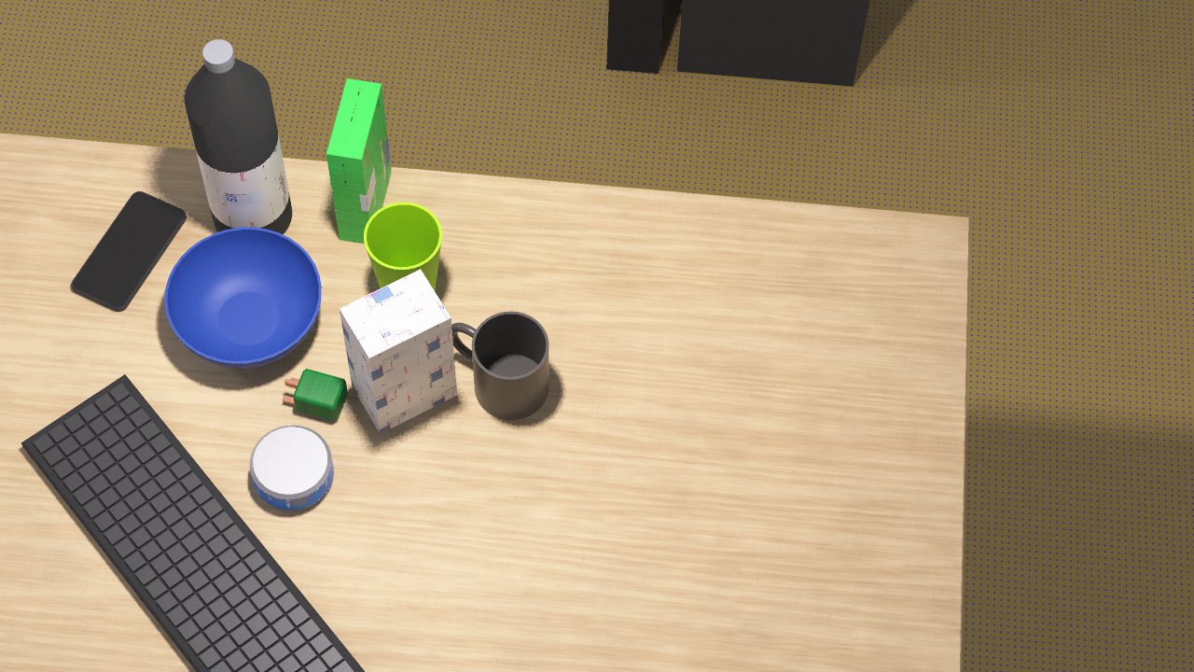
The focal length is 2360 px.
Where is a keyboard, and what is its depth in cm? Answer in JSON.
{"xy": [180, 540], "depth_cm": 242.4}
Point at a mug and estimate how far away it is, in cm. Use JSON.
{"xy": [507, 363], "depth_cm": 254.0}
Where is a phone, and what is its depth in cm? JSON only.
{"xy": [129, 251], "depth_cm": 259.3}
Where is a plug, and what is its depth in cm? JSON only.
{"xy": [317, 394], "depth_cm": 248.4}
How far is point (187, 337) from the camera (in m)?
2.52
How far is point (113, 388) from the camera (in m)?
2.51
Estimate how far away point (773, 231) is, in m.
2.63
